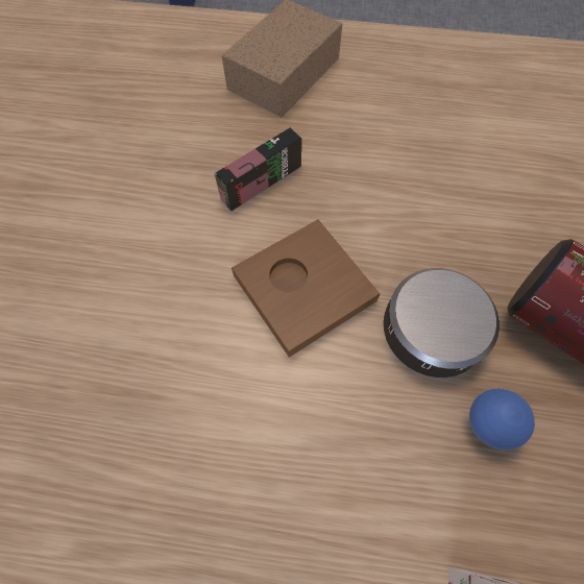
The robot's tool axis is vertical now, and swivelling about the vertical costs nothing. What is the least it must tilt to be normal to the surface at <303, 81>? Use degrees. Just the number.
90
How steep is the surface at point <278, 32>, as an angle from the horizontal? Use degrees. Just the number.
0
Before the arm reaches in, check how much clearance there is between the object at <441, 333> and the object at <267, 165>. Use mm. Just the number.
164
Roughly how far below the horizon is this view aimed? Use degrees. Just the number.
64
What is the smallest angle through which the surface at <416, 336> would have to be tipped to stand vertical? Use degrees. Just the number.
90
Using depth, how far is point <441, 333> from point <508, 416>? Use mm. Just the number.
72
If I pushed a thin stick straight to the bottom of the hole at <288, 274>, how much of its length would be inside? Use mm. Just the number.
8
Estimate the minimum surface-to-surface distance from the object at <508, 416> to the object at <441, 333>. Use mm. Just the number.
20
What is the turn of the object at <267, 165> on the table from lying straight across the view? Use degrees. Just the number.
39
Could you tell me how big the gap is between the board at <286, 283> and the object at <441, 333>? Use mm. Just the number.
10
